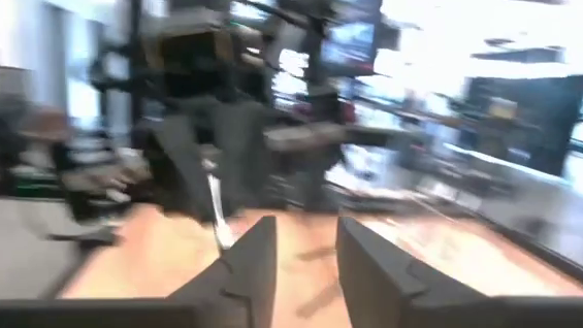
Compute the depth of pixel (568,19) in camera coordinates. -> Approximately 3845 mm.
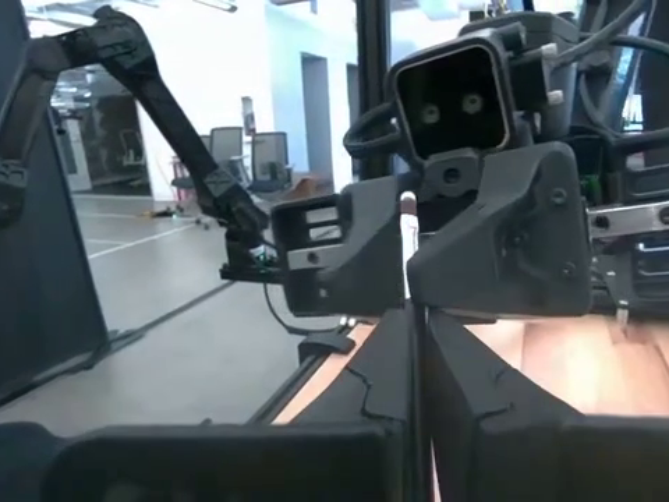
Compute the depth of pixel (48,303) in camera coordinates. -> Approximately 2118 mm.
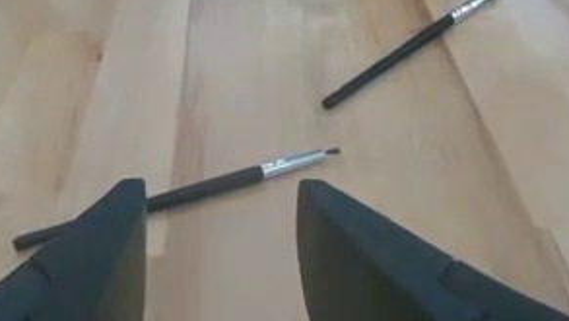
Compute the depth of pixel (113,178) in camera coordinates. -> Approximately 268 mm.
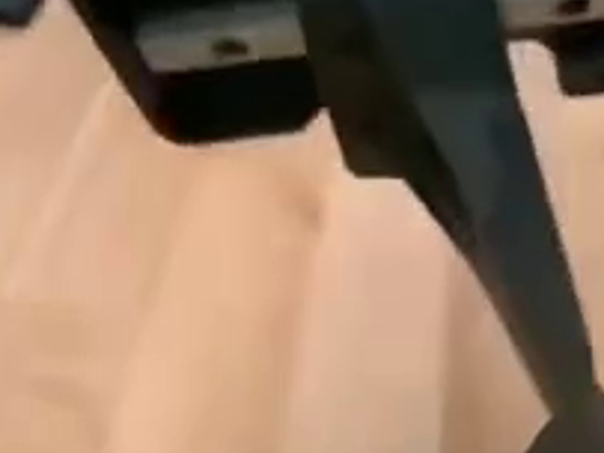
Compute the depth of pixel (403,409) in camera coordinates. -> Approximately 290 mm.
